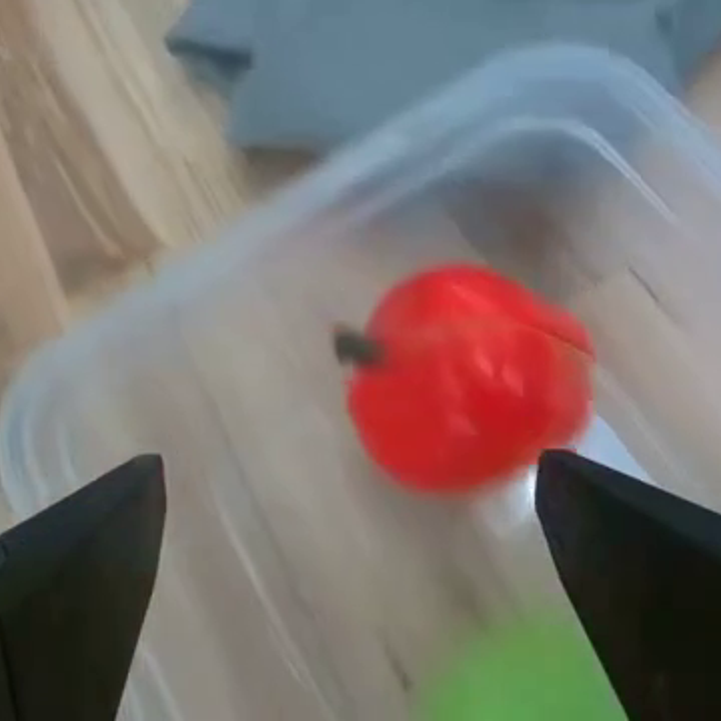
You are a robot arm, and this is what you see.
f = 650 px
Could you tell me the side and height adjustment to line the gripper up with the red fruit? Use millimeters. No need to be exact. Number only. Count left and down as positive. (-30, -5)
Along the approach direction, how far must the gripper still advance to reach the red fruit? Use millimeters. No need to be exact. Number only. 42
